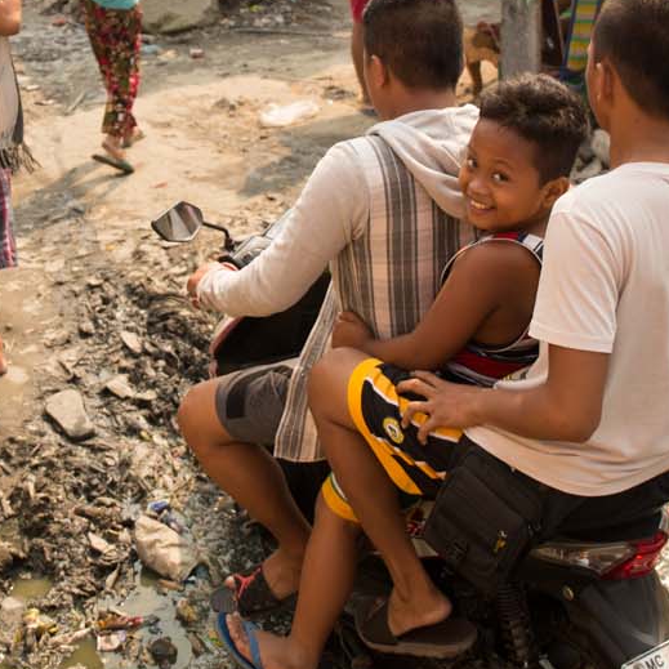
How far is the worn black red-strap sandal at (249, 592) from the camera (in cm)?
315.2
